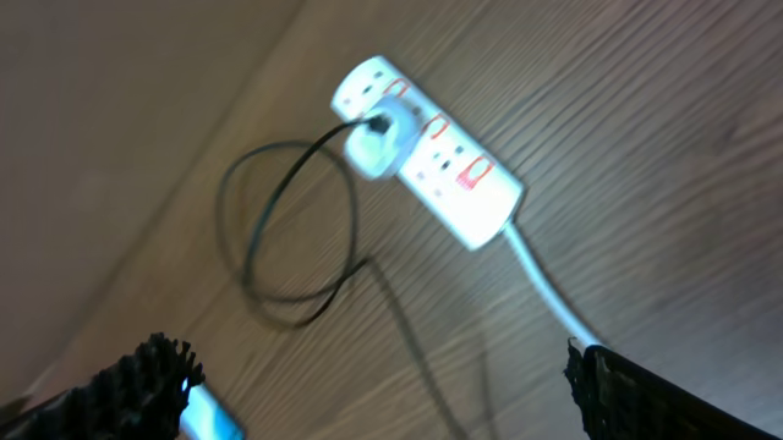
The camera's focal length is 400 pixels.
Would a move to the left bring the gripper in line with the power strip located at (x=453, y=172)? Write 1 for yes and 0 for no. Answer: 0
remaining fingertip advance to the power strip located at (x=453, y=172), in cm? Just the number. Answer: 25.6
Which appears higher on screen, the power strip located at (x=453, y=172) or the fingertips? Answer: the power strip located at (x=453, y=172)
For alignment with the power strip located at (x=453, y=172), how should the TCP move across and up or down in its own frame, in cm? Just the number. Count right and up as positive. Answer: [5.5, -3.6]
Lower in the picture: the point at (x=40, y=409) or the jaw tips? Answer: the point at (x=40, y=409)
